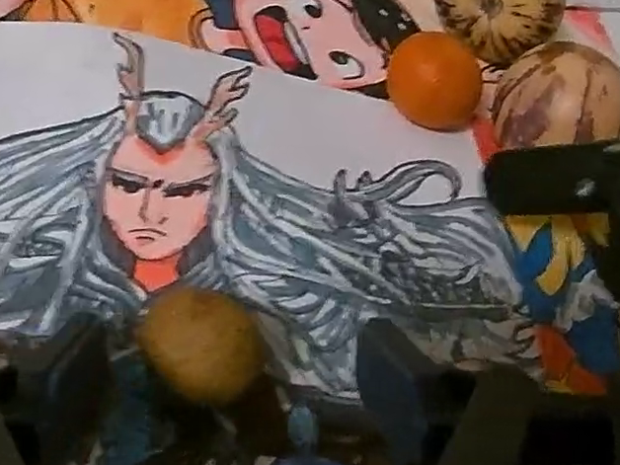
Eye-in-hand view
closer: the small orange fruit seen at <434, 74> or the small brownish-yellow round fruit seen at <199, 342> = the small brownish-yellow round fruit
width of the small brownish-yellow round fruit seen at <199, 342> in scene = 3.0 centimeters
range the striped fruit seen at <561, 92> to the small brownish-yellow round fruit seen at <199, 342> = 14.4 centimeters
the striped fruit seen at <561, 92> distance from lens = 21.9 centimeters
